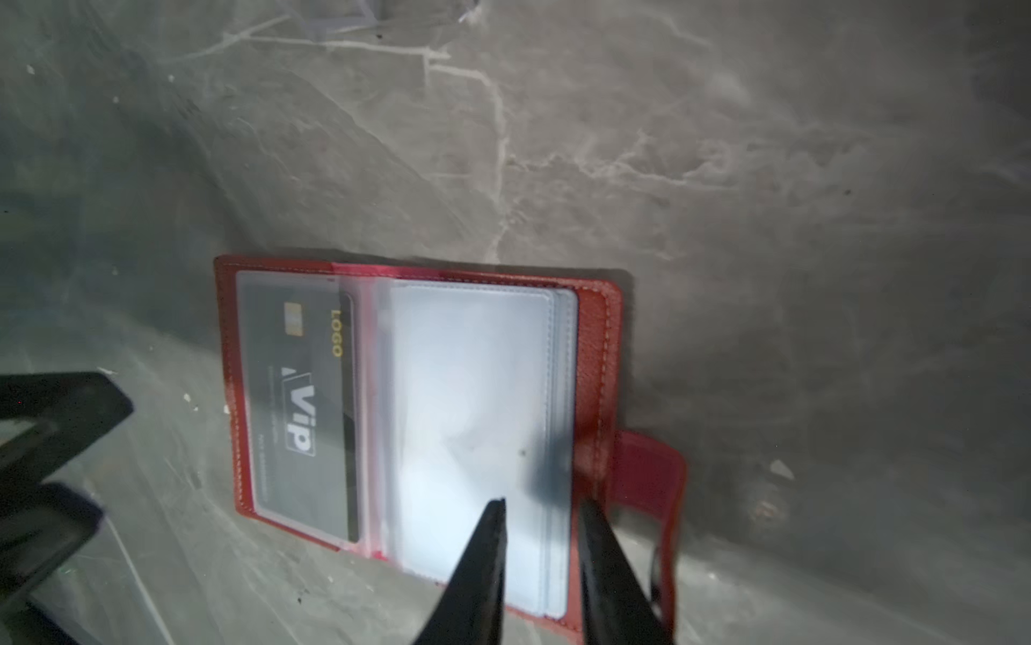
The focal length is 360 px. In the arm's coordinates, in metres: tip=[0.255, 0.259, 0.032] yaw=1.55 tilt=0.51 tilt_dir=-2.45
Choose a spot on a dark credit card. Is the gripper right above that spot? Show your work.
Dark credit card: at (302, 391)
Going straight down, the gripper lands at: (551, 487)
Error right in the picture: about -0.095 m
Error up in the picture: about 0.019 m
Picture right, in the arm's axes = (cos(yaw), sin(yaw)) = (cos(1.55), sin(1.55)) = (0.021, 1.000)
Picture up, in the arm's axes = (-sin(yaw), cos(yaw)) = (-1.000, 0.021)
Move = error right * picture right + error up * picture up = -0.095 * (0.021, 1.000) + 0.019 * (-1.000, 0.021) = (-0.021, -0.095) m
Goal = tip + move = (0.255, 0.259) + (-0.021, -0.095) = (0.234, 0.164) m
Distance to move = sqrt((-0.021)^2 + (-0.095)^2) = 0.097 m
Lined up (within 0.02 m)? 0.097 >= 0.02, so no
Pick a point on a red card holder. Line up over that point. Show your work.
Red card holder: at (599, 346)
Going straight down, the gripper lands at: (551, 487)
Error right in the picture: about 0.014 m
Error up in the picture: about 0.040 m
Picture right, in the arm's axes = (cos(yaw), sin(yaw)) = (cos(1.55), sin(1.55)) = (0.021, 1.000)
Picture up, in the arm's axes = (-sin(yaw), cos(yaw)) = (-1.000, 0.021)
Move = error right * picture right + error up * picture up = 0.014 * (0.021, 1.000) + 0.040 * (-1.000, 0.021) = (-0.040, 0.015) m
Goal = tip + move = (0.255, 0.259) + (-0.040, 0.015) = (0.215, 0.274) m
Distance to move = sqrt((-0.040)^2 + 0.015^2) = 0.043 m
Lined up already (within 0.02 m)? 0.043 >= 0.02, so no
